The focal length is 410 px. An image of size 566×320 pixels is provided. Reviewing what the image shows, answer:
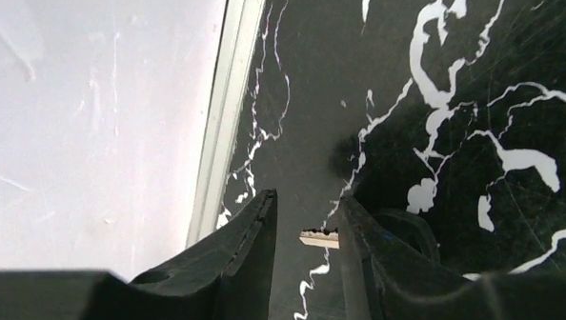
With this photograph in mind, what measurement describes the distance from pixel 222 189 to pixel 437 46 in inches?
5.27

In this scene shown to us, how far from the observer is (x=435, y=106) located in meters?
0.112

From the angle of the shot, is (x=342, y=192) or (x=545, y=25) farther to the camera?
(x=342, y=192)

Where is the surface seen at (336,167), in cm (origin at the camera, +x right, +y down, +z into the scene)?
(2.0, 0.2, 14.7)

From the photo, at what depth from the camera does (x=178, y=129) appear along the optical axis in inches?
10.33

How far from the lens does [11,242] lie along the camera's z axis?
21.4cm

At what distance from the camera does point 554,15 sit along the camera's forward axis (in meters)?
0.085

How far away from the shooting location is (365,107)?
0.129 metres

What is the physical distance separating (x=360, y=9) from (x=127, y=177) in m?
0.185

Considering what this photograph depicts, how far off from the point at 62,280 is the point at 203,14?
0.206m

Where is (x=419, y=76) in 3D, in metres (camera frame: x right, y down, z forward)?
(0.038, -0.023, 0.112)

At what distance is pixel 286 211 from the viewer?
0.581 feet

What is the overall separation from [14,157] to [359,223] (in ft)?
0.525

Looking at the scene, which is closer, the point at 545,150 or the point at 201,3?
the point at 545,150

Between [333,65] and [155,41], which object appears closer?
[333,65]

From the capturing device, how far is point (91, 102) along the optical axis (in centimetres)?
20.1

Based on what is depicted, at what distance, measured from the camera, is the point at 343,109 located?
5.31 inches

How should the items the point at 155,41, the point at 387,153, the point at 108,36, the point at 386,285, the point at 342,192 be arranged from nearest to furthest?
the point at 386,285
the point at 387,153
the point at 342,192
the point at 108,36
the point at 155,41

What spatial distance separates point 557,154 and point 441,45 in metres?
0.040

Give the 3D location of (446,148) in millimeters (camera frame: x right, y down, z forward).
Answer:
(47, -3, 115)

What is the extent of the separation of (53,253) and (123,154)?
69mm

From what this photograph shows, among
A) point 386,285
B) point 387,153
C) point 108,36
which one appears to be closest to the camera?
point 386,285

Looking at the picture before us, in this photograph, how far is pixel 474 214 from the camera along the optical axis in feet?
0.384
